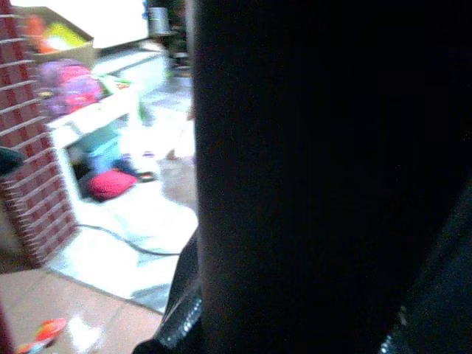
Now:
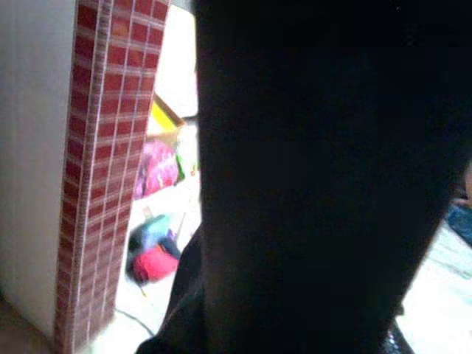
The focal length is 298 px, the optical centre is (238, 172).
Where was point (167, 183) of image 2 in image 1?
[90, 99]
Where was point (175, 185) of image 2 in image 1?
[100, 100]
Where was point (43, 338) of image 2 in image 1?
[17, 257]
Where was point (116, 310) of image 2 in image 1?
[80, 225]
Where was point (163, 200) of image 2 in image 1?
[90, 116]
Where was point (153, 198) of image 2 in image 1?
[76, 115]
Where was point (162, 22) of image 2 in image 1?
out of view
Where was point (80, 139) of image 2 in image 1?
out of view
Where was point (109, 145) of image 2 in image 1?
out of view
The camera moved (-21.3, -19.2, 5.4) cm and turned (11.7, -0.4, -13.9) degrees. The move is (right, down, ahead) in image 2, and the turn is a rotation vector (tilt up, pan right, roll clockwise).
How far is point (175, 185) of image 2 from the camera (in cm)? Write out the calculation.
Same point in image 1: (100, 100)
Lens distortion: small
Without the rotation = (100, 100) rotated by (-11.7, 0.4, 13.9) degrees = (121, 133)
Disparity in x = 121 − 175 = -54 px
Pixels from centre = 121 − 238 = -117 px
Depth = (focal length × move right − pixels from centre × move ahead) ÷ disparity = (298 × (-21.3) − (-117) × 5.4) ÷ (-54) = (-6347.4 − (-631.8)) ÷ (-54) = -5715.6 ÷ (-54) = 105.8 cm
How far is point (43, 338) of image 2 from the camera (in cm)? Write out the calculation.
Same point in image 1: (17, 257)
Lens distortion: small
Without the rotation = (17, 257) rotated by (-11.7, 0.4, 13.9) degrees = (-16, 265)
Disparity in y = 265 − 338 = -73 px
Pixels from centre = 265 − 172 = 93 px
Depth = (focal length × move down − pixels from centre × move ahead) ÷ disparity = (298 × (-19.2) − 93 × 5.4) ÷ (-73) = (-5721.6 − 502.2) ÷ (-73) = -6223.8 ÷ (-73) = 85.3 cm
